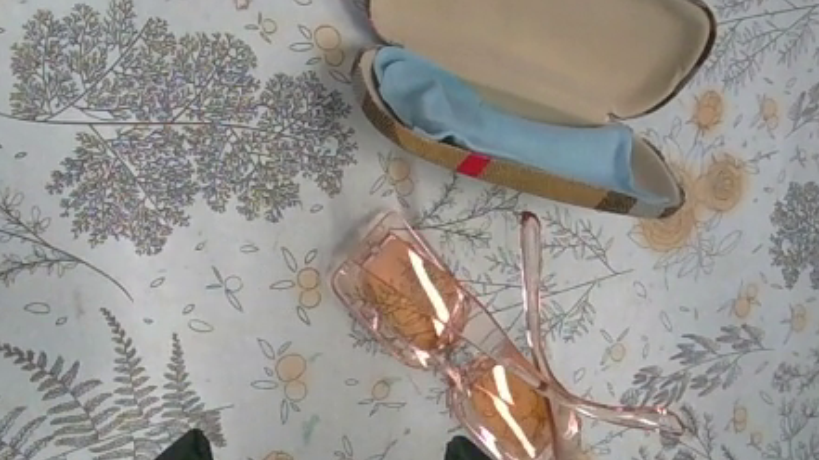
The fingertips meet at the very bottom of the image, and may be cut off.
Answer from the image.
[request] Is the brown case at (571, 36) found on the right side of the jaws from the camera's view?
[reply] yes
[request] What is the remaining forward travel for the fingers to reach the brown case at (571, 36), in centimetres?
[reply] approximately 24.4 cm
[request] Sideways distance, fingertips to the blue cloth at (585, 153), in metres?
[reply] 0.106 m right
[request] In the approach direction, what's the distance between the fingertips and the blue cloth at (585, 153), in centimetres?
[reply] approximately 20.0 cm
